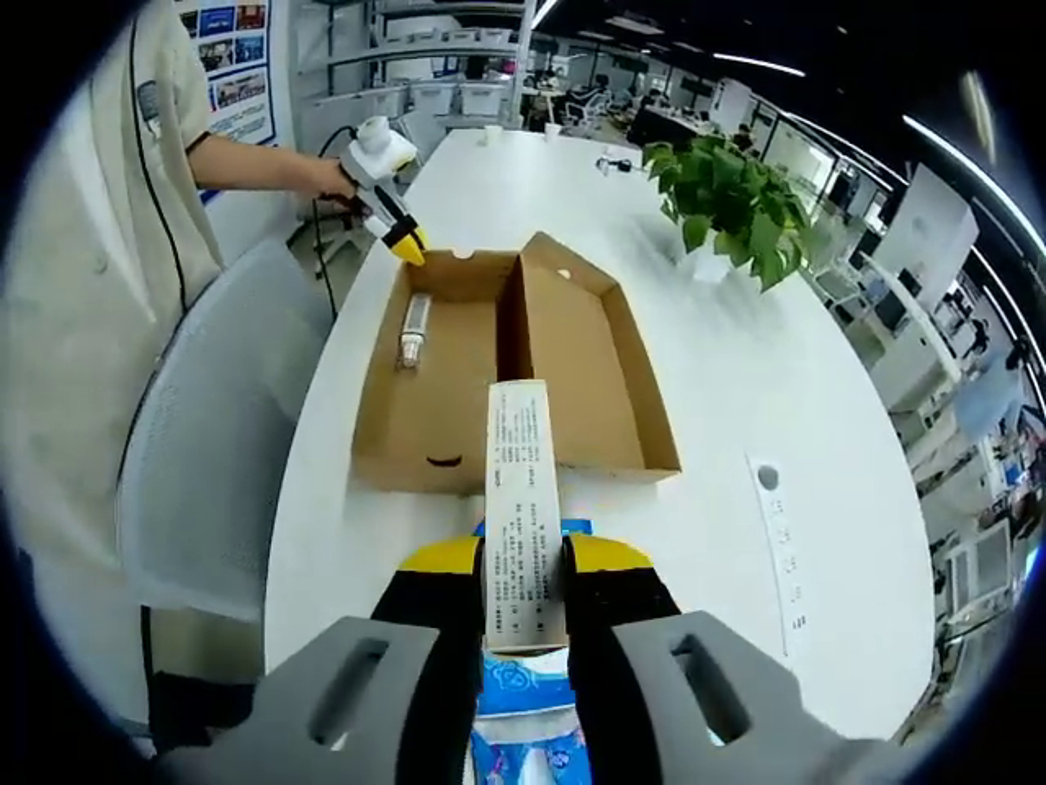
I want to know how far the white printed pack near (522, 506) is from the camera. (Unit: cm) 12.1 centimeters
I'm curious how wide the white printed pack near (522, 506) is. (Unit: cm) 2.7 centimeters
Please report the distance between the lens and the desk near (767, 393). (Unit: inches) 18.1 inches
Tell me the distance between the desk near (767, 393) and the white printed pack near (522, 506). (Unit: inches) 20.5 inches
